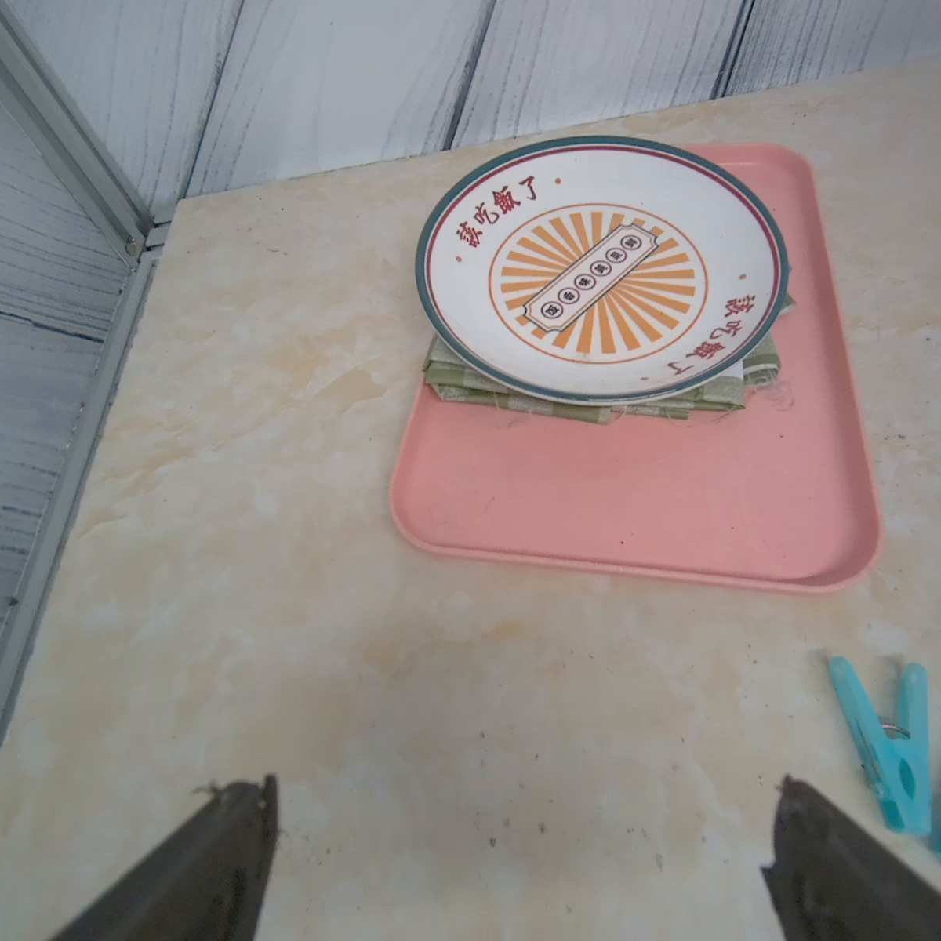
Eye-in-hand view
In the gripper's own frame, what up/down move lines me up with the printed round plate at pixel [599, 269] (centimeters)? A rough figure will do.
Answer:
Move the gripper 6 centimetres up.
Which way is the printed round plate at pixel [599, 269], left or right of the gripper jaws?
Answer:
Right, as far as I can tell.
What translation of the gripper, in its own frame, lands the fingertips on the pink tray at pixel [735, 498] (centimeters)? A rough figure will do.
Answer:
Shift 11 centimetres to the right, 2 centimetres down and 15 centimetres forward.
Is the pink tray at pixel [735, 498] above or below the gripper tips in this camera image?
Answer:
In the camera image, the pink tray at pixel [735, 498] is above the gripper tips.
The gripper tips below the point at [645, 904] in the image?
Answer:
No.
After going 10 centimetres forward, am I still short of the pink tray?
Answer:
yes
